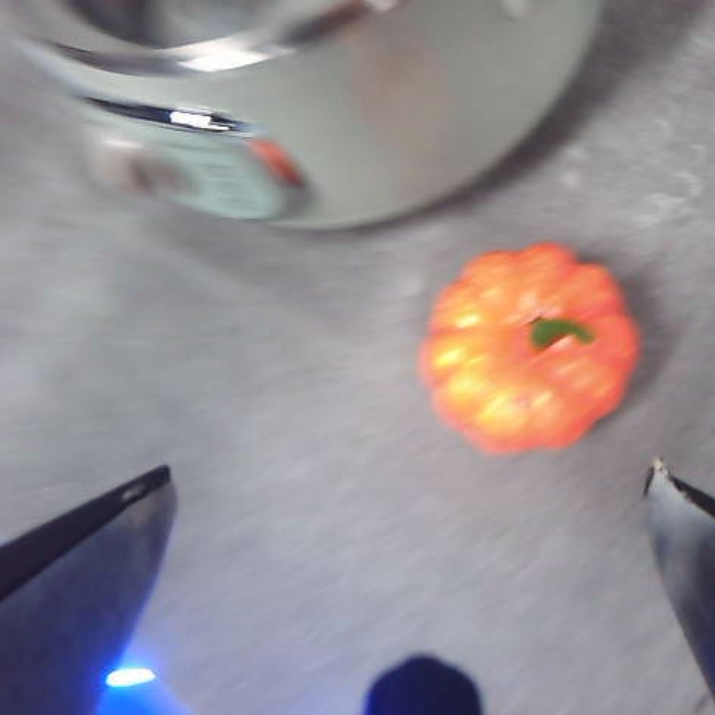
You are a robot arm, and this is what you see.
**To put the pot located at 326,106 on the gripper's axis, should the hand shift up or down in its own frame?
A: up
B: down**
A

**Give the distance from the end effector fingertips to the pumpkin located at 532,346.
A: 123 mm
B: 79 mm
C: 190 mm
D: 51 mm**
A

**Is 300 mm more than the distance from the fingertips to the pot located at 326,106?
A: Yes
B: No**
A

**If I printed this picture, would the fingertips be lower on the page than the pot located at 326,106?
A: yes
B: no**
A

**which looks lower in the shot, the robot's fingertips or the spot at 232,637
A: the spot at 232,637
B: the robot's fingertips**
A

